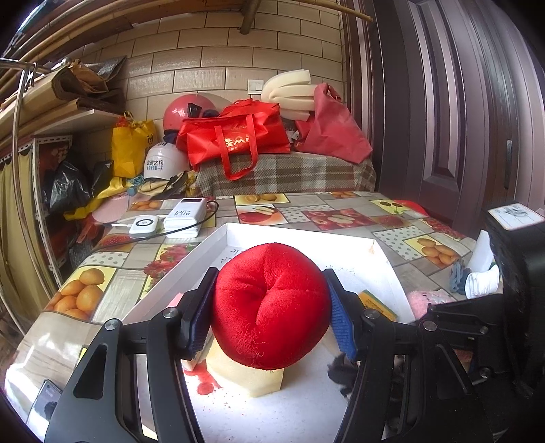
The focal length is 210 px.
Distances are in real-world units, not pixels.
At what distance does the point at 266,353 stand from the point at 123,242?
37.9 centimetres

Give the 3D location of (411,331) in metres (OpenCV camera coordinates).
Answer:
(0.059, 0.045, 0.064)

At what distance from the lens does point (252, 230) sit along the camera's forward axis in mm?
336

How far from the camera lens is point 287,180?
0.78 metres

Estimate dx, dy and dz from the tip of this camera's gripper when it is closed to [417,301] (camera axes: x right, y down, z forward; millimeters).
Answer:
(155, 47, 38)

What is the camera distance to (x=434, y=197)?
701 mm

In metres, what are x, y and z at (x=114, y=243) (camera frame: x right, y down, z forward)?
(-0.295, 0.039, 0.321)

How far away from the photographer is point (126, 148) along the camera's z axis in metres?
0.66

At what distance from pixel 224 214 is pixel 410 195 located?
86.9cm

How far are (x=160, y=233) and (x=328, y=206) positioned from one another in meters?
0.44

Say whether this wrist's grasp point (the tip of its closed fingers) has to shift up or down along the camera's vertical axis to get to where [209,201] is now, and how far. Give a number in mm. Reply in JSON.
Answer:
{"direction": "up", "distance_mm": 95}

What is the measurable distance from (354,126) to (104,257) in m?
0.90

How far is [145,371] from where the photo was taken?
0.411ft

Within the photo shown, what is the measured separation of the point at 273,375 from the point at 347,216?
44.6 cm

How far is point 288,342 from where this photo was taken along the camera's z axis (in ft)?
0.26

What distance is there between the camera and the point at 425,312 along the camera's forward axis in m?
0.15

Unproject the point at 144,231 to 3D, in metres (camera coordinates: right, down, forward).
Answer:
(-0.244, 0.017, 0.359)

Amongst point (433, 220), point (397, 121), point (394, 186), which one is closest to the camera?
point (433, 220)

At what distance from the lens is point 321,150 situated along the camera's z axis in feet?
2.56

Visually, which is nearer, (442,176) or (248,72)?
(442,176)

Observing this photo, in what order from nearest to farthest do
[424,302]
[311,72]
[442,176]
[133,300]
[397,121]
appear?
[424,302], [133,300], [442,176], [397,121], [311,72]

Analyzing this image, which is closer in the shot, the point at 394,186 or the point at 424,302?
the point at 424,302

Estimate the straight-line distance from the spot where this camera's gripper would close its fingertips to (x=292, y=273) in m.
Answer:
0.04

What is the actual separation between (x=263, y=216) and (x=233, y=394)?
0.40m

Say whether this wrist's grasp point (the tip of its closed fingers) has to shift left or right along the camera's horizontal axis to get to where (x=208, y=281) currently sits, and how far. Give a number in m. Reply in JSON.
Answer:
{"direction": "left", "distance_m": 0.030}

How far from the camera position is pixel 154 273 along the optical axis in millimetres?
267
